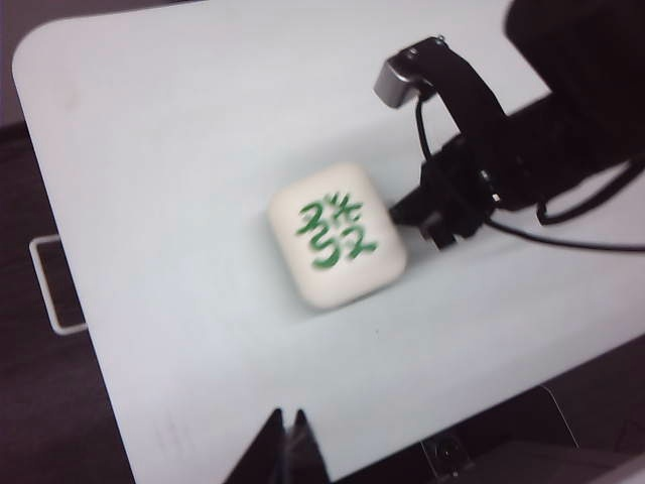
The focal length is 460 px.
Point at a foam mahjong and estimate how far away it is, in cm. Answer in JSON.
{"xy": [335, 235], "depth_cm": 33.4}
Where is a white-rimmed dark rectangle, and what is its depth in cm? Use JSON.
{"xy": [55, 282], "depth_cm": 39.3}
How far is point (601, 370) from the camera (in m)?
1.092
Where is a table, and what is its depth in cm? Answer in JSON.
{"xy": [181, 120], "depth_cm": 41.2}
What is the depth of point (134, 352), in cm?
35.8
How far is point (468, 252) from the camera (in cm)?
40.9
